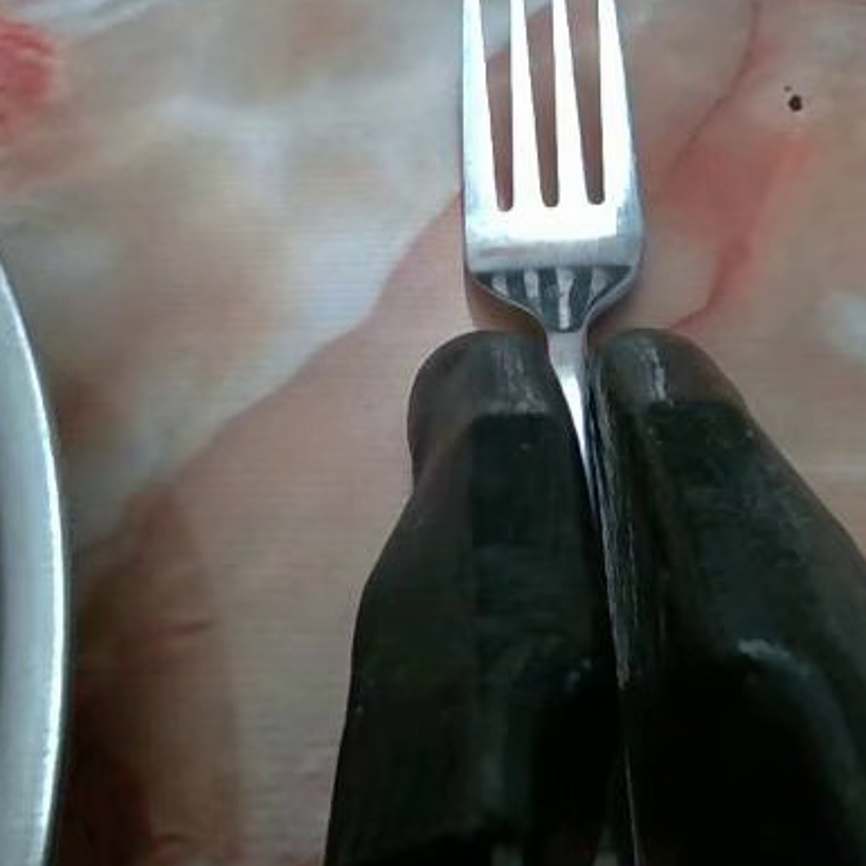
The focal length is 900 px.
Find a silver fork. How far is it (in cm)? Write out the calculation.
Position in the image: (563, 262)
Opposite edges: (463, 215), (639, 212)
Apparent size = sqrt((639 - 463)^2 + (215 - 212)^2) = 176 px
Actual size ≈ 2.1 cm
Depth = focal length * actual size / apparent size = 900 * 2.1 / 176 = 10.7 cm
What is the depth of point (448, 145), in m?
0.138
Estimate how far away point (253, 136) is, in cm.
13.8
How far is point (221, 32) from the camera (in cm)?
14.9
